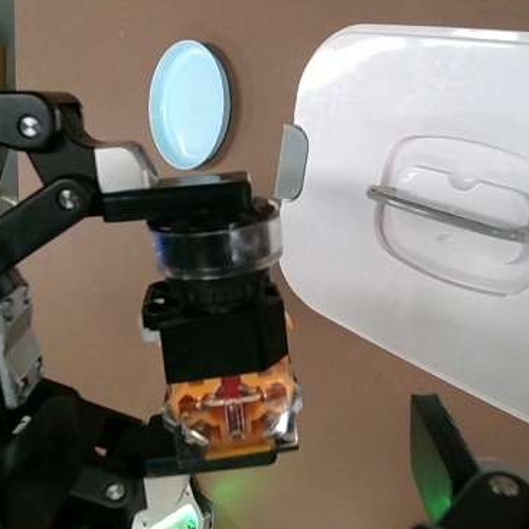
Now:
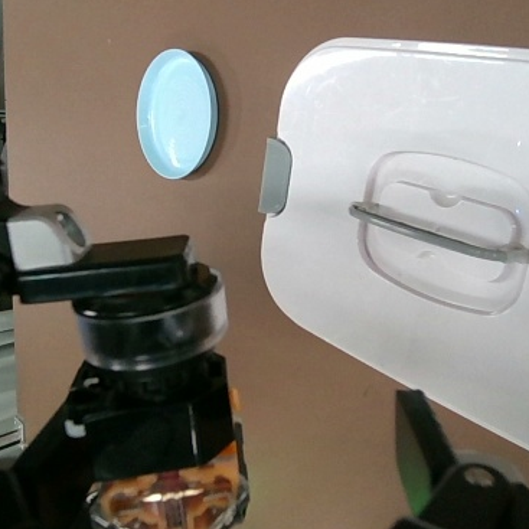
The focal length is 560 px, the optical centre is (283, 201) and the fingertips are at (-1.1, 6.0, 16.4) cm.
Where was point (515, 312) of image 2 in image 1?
out of view
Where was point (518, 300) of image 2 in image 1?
out of view
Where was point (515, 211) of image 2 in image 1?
out of view
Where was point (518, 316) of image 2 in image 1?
out of view
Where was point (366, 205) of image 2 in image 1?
[384, 189]
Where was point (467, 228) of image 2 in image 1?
[484, 211]
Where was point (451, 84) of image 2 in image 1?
[470, 68]
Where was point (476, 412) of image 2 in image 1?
[487, 391]
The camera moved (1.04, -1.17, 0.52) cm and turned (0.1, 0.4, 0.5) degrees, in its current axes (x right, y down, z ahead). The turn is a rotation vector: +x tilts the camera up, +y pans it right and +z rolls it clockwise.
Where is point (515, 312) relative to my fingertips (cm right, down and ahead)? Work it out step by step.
In image 1: out of view, so can't triangulate
Depth ≈ 34.1 cm
Right of the camera = (x - centre x) * depth / focal length = (515 - 283) * 34.1 / 560 = 14.1 cm
Down from the camera = (y - centre y) * depth / focal length = (312 - 201) * 34.1 / 560 = 6.8 cm
From the fingertips = (right, down, depth) - fingertips = (14.1, 6.8, 34.1) - (-1.1, 6.0, 16.4) = (15.2, 0.8, 17.7) cm
Would closing now pinch that exact spot? no
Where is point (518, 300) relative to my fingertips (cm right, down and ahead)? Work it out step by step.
In image 1: out of view, so can't triangulate
Depth ≈ 33.9 cm
Right of the camera = (x - centre x) * depth / focal length = (518 - 283) * 33.9 / 560 = 14.2 cm
Down from the camera = (y - centre y) * depth / focal length = (300 - 201) * 33.9 / 560 = 6.0 cm
From the fingertips = (right, down, depth) - fingertips = (14.2, 6.0, 33.9) - (-1.1, 6.0, 16.4) = (15.3, 0.0, 17.5) cm
Would closing now pinch that exact spot? no
